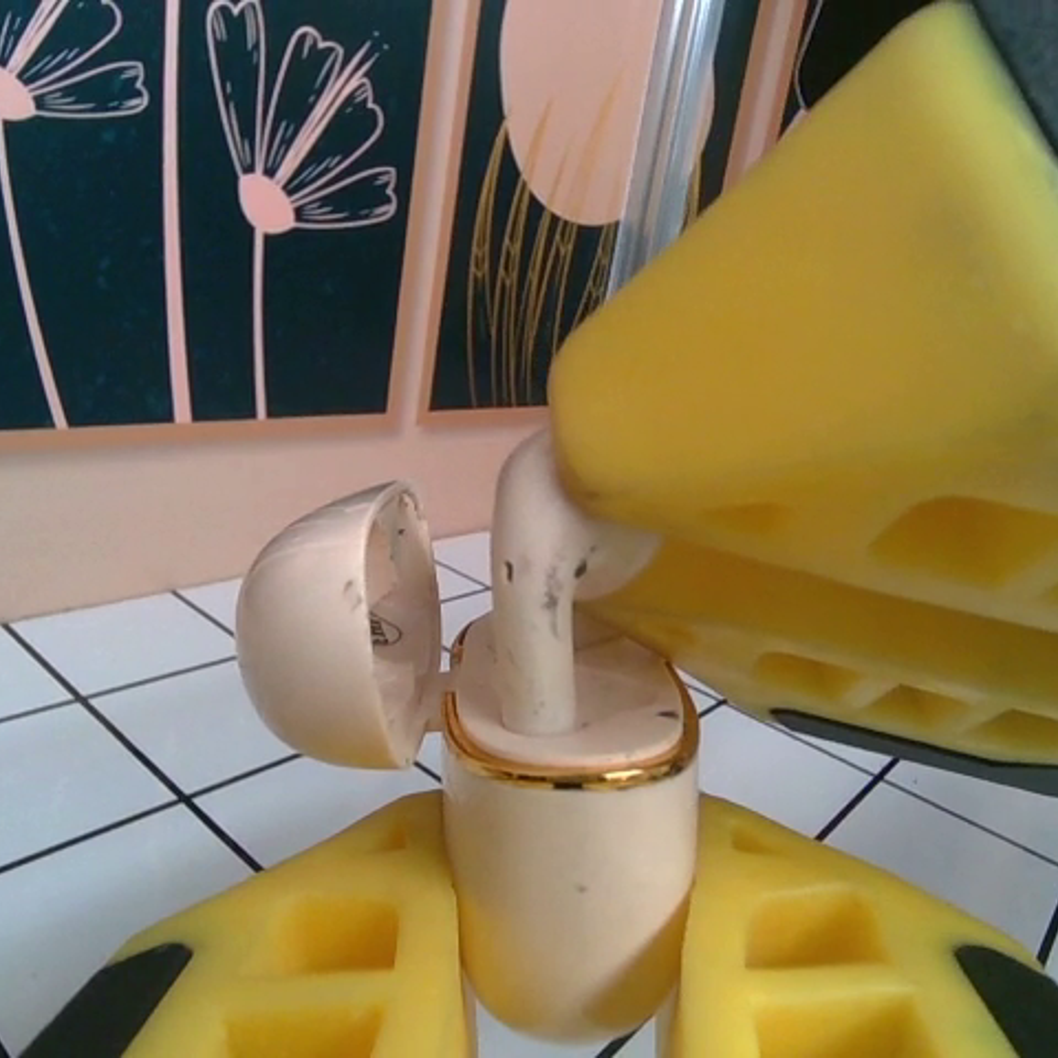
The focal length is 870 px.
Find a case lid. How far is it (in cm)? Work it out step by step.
Pixel: (338, 600)
Edges: (334, 503), (342, 763)
Span in pixels = sqrt((342 - 334)^2 + (763 - 503)^2) = 260 px
Real span ≈ 2.3 cm
Depth = focal length * real span / span in pixels = 870 * 2.3 / 260 = 7.7 cm
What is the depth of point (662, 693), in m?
0.08
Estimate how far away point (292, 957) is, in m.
0.07
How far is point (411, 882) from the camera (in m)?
0.07
